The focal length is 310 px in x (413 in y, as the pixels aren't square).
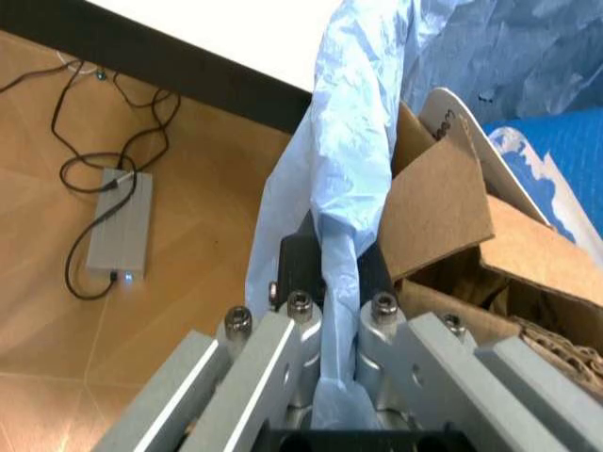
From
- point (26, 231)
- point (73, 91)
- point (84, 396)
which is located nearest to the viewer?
point (84, 396)

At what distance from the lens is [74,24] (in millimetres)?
196

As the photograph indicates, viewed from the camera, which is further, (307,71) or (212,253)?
(212,253)

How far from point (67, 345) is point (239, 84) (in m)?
0.774

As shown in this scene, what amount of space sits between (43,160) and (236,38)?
983 mm

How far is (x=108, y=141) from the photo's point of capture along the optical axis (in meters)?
0.978

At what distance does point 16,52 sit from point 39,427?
907 mm

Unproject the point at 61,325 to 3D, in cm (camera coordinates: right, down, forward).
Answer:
(-57.6, 17.6, 73.5)

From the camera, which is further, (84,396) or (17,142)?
(17,142)

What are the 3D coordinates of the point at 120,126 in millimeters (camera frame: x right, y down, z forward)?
(-598, -256, 1015)

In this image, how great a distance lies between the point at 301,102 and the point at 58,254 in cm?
86.2

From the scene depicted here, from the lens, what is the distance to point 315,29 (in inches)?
8.94

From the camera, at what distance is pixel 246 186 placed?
1.094 metres

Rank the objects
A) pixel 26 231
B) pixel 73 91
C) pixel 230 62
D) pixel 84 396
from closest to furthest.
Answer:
pixel 230 62 → pixel 84 396 → pixel 26 231 → pixel 73 91

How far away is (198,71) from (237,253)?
0.788m

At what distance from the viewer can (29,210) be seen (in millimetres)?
814

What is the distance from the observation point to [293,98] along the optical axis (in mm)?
220

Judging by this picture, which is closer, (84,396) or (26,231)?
(84,396)

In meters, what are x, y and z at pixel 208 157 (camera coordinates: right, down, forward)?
(-0.321, -0.190, 1.088)

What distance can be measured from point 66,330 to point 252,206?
57.5 cm

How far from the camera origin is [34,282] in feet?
2.463

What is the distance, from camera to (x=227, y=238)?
0.985 meters

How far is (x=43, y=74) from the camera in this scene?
0.993 metres
